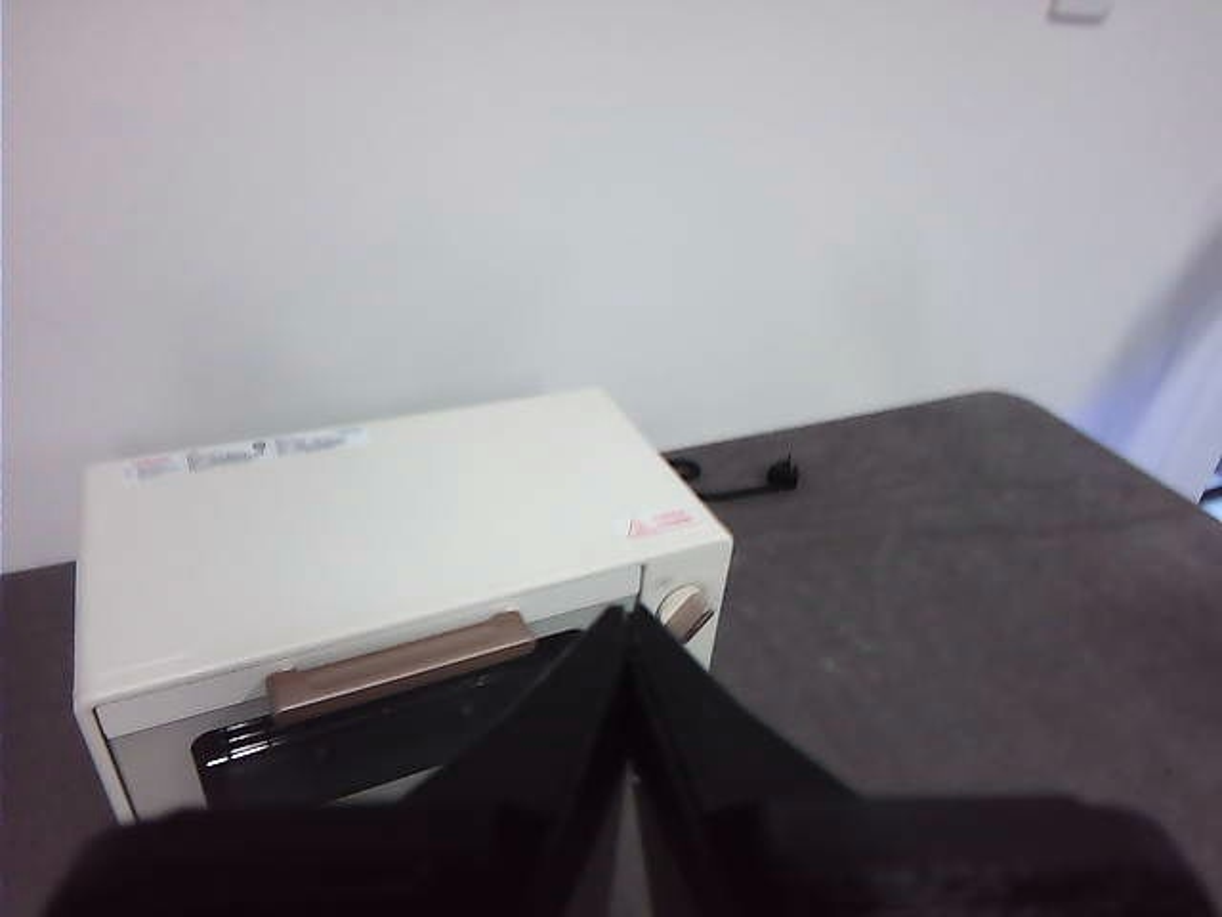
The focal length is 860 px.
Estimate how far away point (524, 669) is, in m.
0.541
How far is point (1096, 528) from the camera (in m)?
0.933
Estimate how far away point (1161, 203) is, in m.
1.125
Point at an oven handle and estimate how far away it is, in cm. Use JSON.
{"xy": [337, 686], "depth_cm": 43.2}
